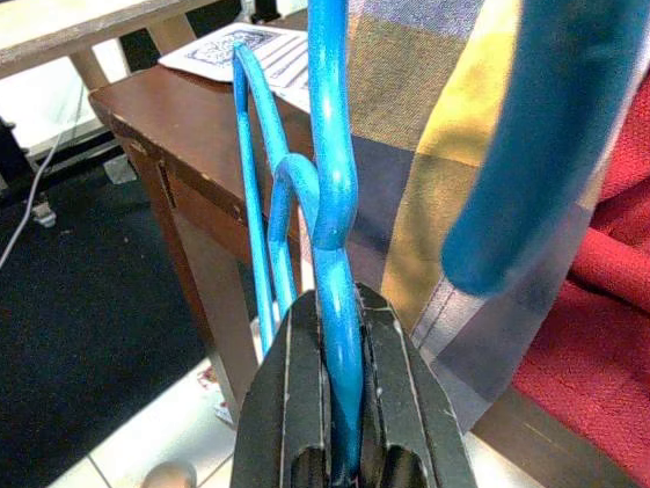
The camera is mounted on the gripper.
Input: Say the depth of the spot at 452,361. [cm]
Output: 15.7 cm.
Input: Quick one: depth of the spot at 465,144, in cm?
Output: 13.7 cm.
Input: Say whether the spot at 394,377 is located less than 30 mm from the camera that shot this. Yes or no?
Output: No.
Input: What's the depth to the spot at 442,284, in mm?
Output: 151 mm.
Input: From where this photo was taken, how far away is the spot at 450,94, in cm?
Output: 13.9 cm.
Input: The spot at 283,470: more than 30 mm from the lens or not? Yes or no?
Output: Yes.
